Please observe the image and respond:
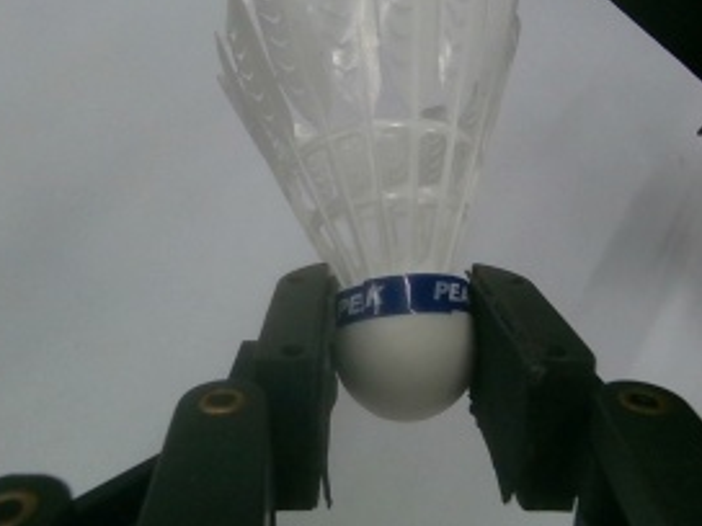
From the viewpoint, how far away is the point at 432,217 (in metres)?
0.083

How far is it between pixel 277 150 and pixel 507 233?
24.7 cm

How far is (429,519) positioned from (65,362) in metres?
0.168

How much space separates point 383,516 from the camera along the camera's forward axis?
9.39 inches

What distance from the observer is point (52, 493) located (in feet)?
0.189

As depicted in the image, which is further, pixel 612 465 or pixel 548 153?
pixel 548 153

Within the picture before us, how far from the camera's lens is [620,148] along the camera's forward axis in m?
0.370

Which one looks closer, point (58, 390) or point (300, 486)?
point (300, 486)

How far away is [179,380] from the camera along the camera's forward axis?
0.233 m

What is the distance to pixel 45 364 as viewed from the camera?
21.9cm

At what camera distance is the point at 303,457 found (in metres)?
0.075

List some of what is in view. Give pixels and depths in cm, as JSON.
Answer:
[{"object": "shuttlecock", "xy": [380, 163], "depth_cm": 8.2}]

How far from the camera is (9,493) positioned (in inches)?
2.26

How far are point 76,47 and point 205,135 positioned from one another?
75mm

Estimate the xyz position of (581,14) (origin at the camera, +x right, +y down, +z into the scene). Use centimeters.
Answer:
(16.6, -18.0, 40.8)

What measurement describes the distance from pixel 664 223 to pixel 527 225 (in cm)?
10.4

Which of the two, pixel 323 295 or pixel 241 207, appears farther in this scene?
pixel 241 207

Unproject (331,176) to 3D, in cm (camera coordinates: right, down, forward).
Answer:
(-0.3, -1.3, 8.4)
